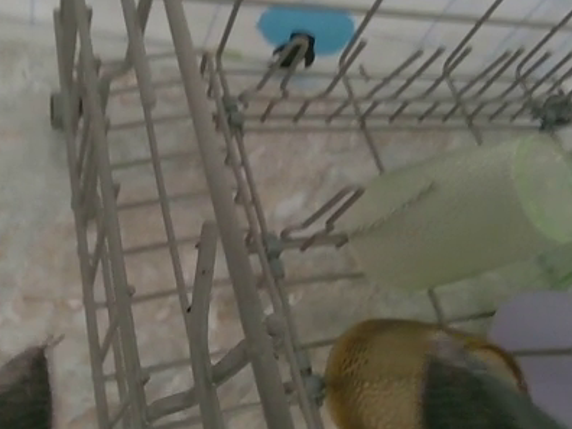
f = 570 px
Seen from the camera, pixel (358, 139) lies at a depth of 492 millimeters.
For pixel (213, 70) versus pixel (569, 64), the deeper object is pixel (569, 64).
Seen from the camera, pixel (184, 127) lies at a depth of 427 millimeters.
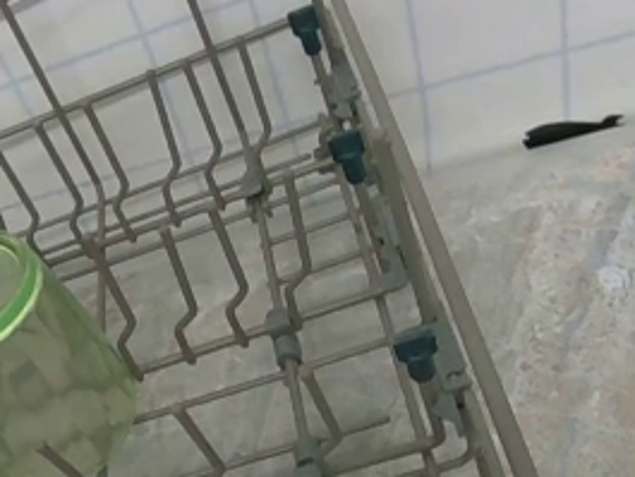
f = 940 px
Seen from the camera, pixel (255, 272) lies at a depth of 507 millimeters.
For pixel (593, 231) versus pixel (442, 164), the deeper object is pixel (442, 164).
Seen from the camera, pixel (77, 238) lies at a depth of 516 millimeters.
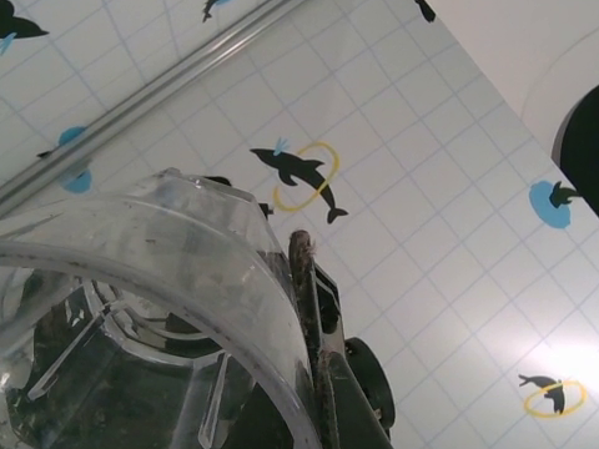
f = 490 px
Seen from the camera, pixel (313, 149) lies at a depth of 821 millimeters.
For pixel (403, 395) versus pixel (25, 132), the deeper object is pixel (403, 395).
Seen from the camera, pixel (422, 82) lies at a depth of 858 millimeters.
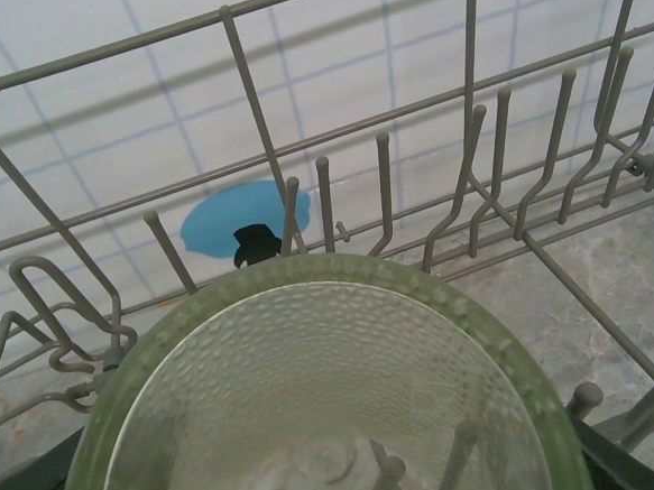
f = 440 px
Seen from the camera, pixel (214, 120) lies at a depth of 252 millimeters.
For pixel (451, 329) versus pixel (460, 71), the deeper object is pixel (460, 71).
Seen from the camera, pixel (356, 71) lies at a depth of 254 millimeters.
